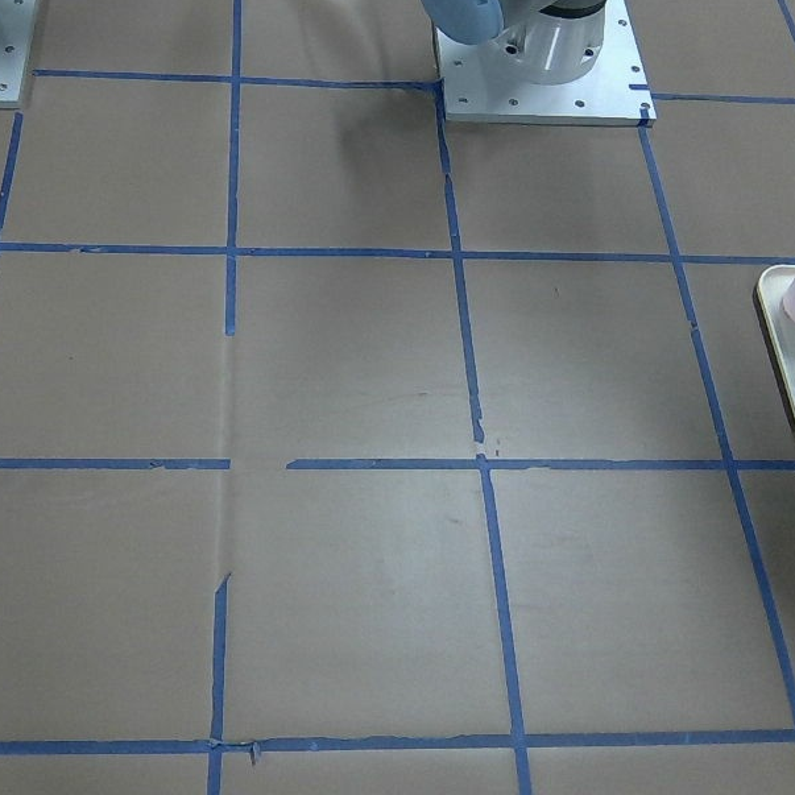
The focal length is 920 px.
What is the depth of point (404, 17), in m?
1.156
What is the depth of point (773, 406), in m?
0.907
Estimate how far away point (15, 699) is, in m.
0.743
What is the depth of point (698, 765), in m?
0.743
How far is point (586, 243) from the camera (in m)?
0.996
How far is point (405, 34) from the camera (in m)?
1.148
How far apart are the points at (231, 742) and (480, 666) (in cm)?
21.6
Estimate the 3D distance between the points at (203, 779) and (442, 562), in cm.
26.7
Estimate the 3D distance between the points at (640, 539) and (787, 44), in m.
0.712
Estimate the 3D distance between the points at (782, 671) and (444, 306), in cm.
44.2
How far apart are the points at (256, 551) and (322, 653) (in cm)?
10.3
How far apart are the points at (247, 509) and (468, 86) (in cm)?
57.5
